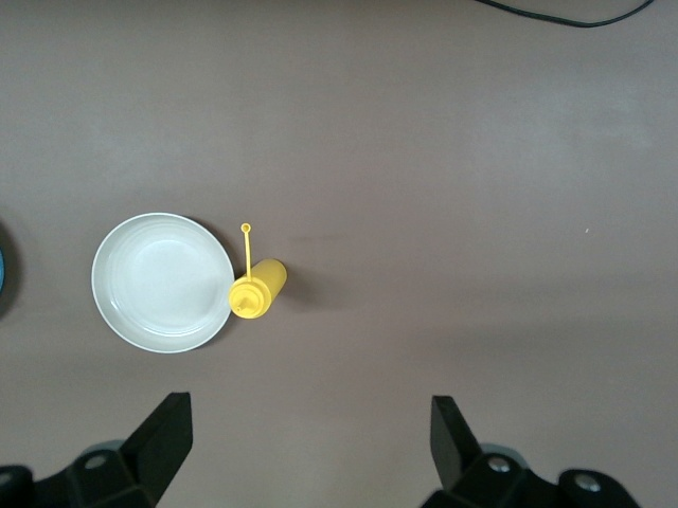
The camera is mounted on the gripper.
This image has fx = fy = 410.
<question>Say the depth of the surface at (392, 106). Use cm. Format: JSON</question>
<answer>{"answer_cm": 55.2}</answer>
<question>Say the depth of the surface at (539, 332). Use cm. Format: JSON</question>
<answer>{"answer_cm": 59.6}</answer>
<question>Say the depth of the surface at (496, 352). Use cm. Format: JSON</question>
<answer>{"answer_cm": 60.0}</answer>
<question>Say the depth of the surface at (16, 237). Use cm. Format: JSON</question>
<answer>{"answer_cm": 57.8}</answer>
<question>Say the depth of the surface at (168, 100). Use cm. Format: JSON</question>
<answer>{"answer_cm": 55.1}</answer>
